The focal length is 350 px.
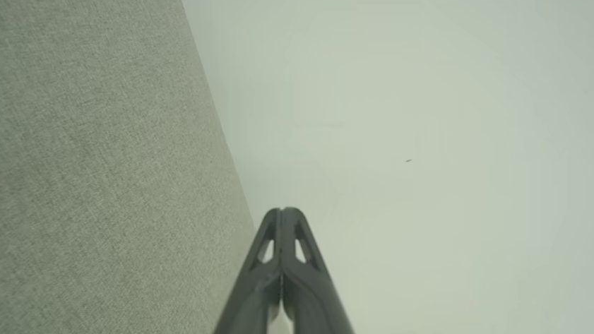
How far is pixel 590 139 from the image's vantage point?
1.693ft

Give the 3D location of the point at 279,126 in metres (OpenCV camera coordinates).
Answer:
(-0.029, -0.065, 0.566)

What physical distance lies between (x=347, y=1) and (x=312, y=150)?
0.225m

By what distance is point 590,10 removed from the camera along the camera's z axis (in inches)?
17.86

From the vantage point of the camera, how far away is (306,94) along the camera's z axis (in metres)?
0.541

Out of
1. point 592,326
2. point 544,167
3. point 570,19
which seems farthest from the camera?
point 592,326

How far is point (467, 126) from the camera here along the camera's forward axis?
1.751 ft

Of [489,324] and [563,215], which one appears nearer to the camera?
[563,215]

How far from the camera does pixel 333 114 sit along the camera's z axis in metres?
0.549

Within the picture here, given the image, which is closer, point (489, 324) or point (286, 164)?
point (286, 164)

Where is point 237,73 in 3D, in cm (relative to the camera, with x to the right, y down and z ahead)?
(-9.2, -14.5, 54.0)

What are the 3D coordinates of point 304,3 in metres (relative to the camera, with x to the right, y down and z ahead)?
(0.011, -0.229, 0.493)

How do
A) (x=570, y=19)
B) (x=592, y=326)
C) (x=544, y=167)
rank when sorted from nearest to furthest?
1. (x=570, y=19)
2. (x=544, y=167)
3. (x=592, y=326)

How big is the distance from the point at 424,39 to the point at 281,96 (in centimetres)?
21.8

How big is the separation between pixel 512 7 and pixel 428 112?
167 millimetres

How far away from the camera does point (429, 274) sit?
25.44 inches

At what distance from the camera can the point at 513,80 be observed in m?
0.501

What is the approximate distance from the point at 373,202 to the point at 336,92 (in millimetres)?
200

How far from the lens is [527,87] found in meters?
0.502

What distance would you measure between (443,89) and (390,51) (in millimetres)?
96

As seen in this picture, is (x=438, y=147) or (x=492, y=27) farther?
(x=438, y=147)

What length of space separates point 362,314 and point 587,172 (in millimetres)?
460

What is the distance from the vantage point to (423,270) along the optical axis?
0.646 m
